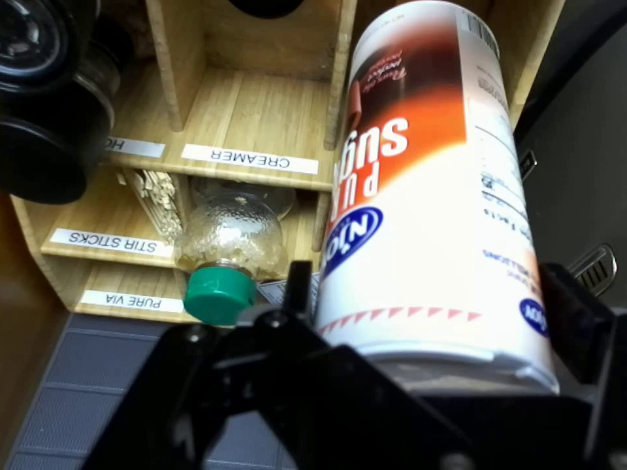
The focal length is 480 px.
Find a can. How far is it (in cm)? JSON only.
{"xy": [430, 292], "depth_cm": 13.0}
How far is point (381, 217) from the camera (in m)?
0.154
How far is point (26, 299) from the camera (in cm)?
34.8
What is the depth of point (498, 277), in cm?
13.7
